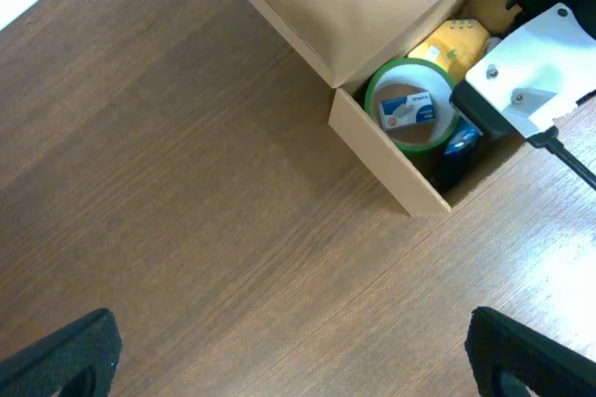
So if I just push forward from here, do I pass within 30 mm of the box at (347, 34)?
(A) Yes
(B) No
(B) No
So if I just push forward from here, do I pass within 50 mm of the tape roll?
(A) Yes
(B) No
(B) No
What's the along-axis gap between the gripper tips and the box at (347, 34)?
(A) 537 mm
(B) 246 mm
(B) 246 mm
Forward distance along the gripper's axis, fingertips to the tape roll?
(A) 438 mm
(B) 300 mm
(B) 300 mm
